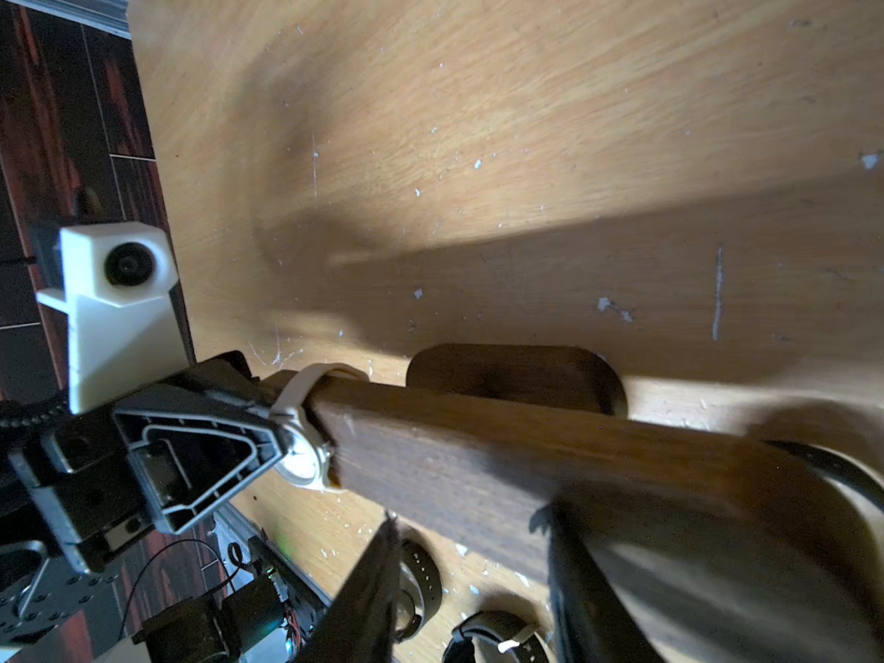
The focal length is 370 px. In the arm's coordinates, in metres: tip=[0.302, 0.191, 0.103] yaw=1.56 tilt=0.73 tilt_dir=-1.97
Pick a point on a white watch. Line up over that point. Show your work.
White watch: pixel (303, 458)
Spot straight below the gripper: (491, 516)
Error right in the image ≈ -0.093 m
Error up in the image ≈ -0.015 m, ignoring height (the point only appears above the landing spot because of the viewpoint)
Image right, in the arm's axes = (cos(yaw), sin(yaw)) = (cos(1.56), sin(1.56)) = (0.011, 1.000)
Image up, in the arm's axes = (-sin(yaw), cos(yaw)) = (-1.000, 0.011)
Move = error right × image right + error up × image up = -0.093 × (0.011, 1.000) + (-0.015) × (-1.000, 0.011) = (0.014, -0.093) m
New position = tip + move = (0.302, 0.191) + (0.014, -0.093) = (0.316, 0.098) m
Length of the move = √(0.014² + (-0.093)²) = 0.094 m
Lined up already (within 0.02 m)? 0.094 ≥ 0.02, so no
